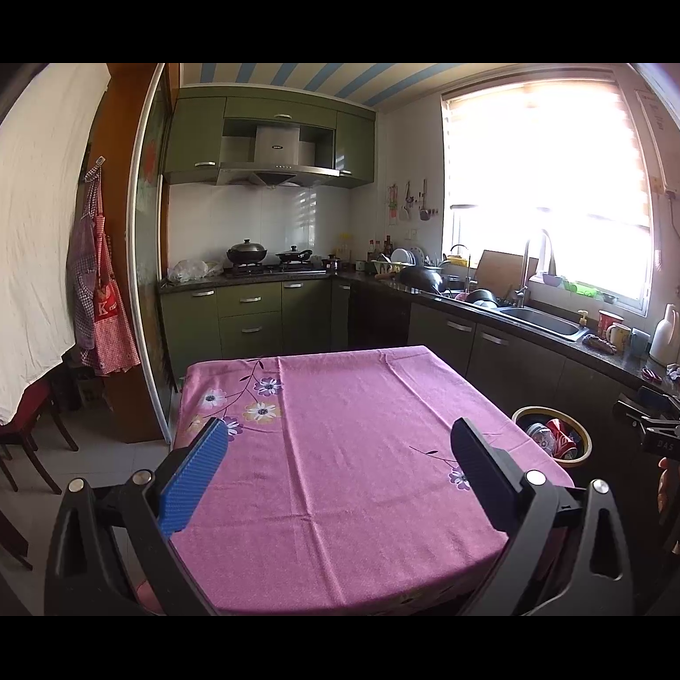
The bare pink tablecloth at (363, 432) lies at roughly 43.2 cm from the camera.
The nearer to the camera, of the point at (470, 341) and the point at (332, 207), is the point at (470, 341).
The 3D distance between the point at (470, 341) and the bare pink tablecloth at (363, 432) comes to 82.3 cm.
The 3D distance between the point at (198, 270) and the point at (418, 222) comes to 171.7 cm.
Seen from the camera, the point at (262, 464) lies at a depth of 34.7 cm.
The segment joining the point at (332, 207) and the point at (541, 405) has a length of 238.8 cm.
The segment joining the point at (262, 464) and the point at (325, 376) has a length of 29.0 cm.
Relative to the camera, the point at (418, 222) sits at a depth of 190.4 cm.
